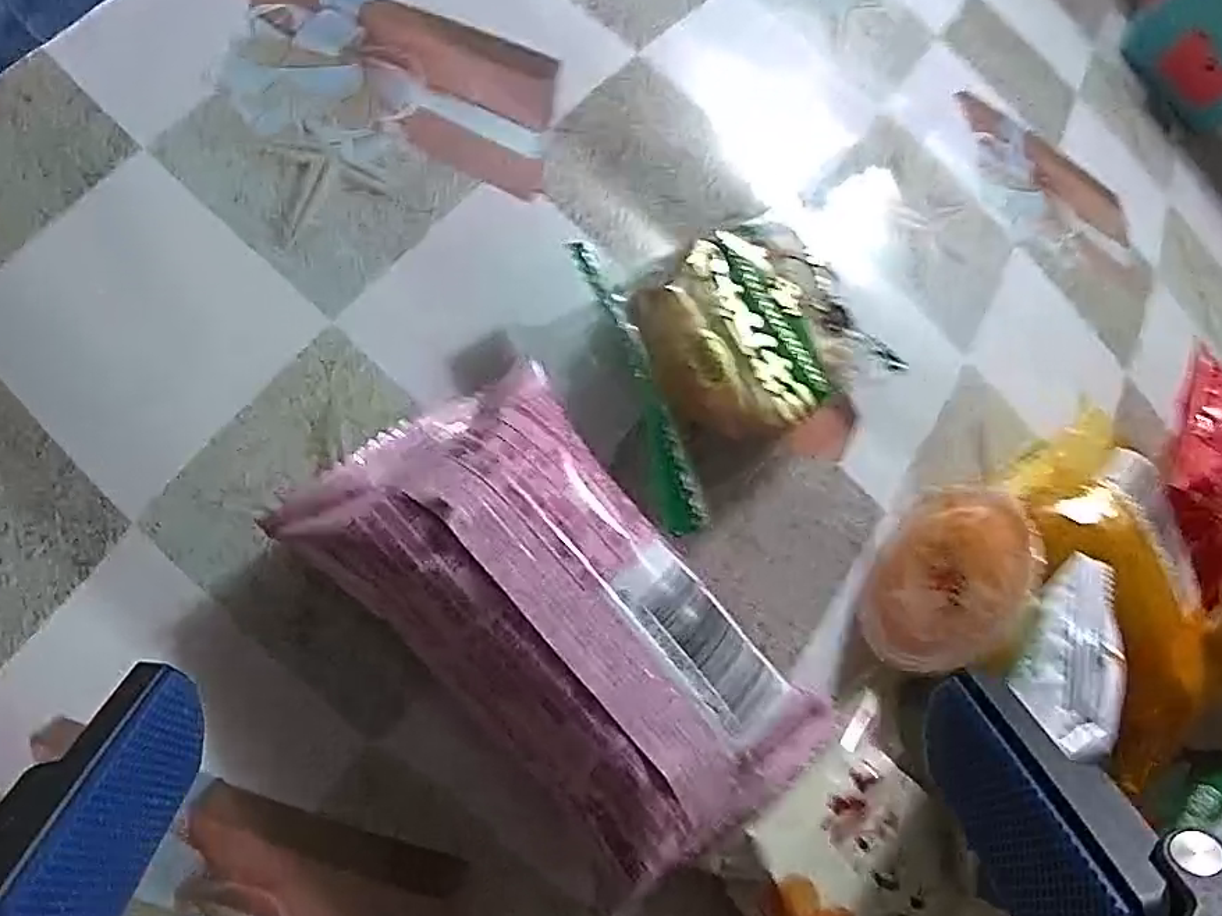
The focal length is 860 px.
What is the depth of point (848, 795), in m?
0.166
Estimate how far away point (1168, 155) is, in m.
0.330
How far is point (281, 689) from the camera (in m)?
0.158
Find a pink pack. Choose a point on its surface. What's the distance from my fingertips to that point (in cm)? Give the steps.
Where the fingertips would meet: pixel (558, 649), depth ≈ 13.1 cm
Pink pack: pixel (475, 528), depth ≈ 14.6 cm
Ahead = object depth - fingertip depth = 14.6 - 13.1 = 1.5 cm
Right of the fingertips ≈ -1.4 cm
Down from the fingertips ≈ -1.7 cm
Straight-line distance = √(ahead² + right² + down²) = √(1.5² + (-1.4)² + (-1.7)²) = 2.7 cm
